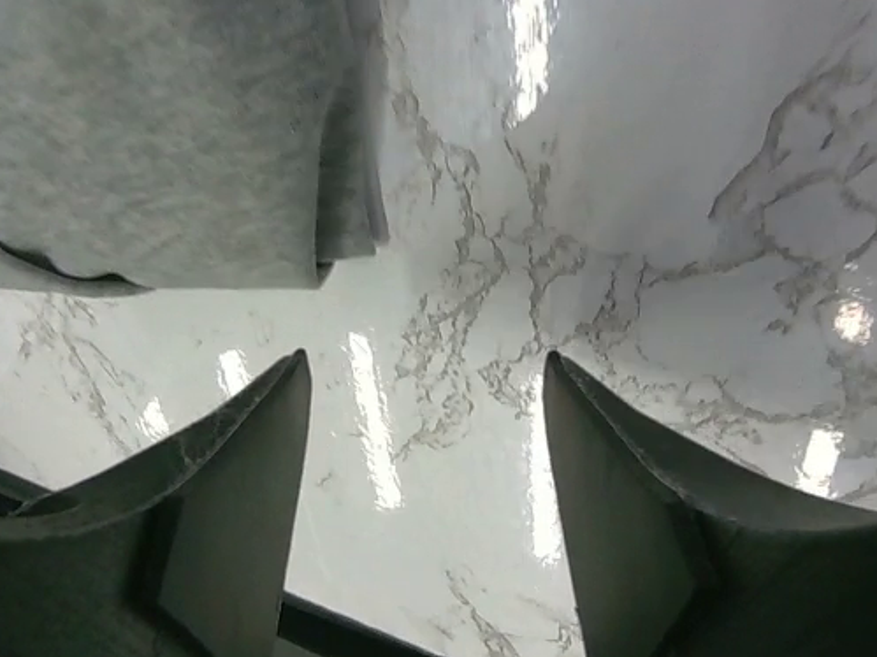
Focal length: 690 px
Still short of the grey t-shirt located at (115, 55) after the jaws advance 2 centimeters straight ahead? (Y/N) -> Y
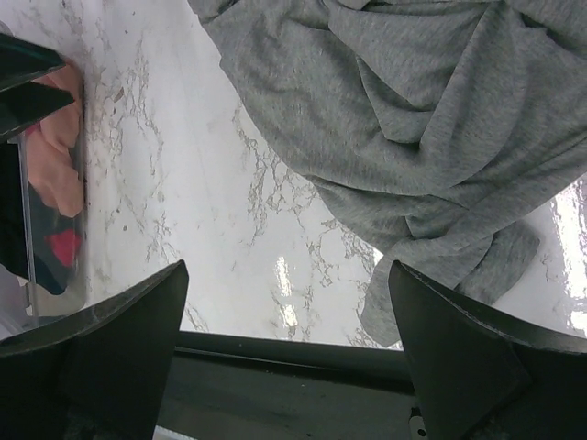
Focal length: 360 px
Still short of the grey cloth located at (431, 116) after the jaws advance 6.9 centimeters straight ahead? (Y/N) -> Y
